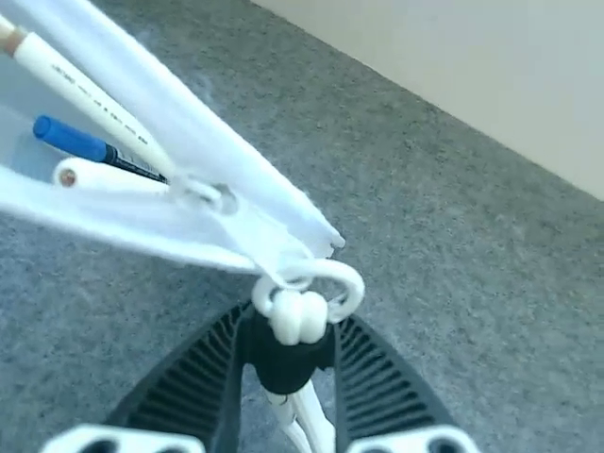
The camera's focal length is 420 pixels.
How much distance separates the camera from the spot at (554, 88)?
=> approximately 34.9 centimetres
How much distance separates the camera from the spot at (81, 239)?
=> approximately 26.0 centimetres
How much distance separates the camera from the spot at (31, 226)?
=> approximately 26.0 centimetres
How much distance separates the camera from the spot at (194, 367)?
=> approximately 9.3 centimetres
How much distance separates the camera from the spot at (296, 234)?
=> approximately 12.4 centimetres
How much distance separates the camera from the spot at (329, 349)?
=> approximately 11.1 centimetres
